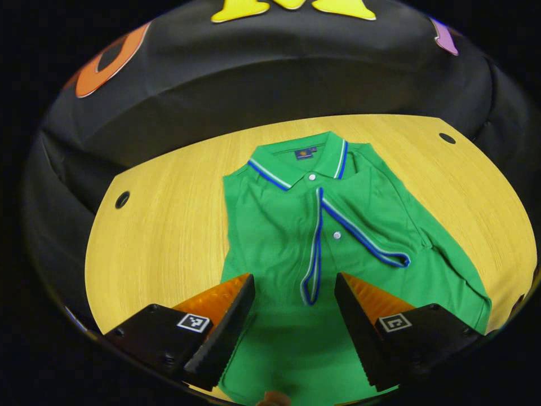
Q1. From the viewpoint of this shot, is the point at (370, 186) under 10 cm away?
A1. No

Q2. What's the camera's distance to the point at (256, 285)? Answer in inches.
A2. About 7.0 in from the camera.

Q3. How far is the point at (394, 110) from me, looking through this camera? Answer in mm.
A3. Roughly 309 mm from the viewpoint.

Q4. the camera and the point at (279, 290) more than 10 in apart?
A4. No

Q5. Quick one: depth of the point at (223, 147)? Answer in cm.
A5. Estimated at 37.3 cm.

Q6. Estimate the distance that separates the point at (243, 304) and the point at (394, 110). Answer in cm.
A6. Estimated: 51.1 cm.

